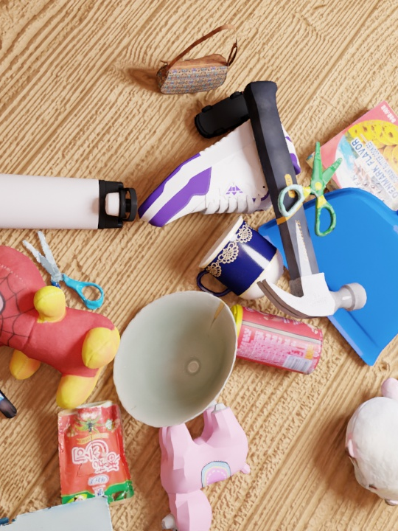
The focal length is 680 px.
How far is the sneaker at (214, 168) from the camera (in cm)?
89.5
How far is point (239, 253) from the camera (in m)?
0.844
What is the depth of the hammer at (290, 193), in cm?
86.2
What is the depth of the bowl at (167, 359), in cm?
84.5
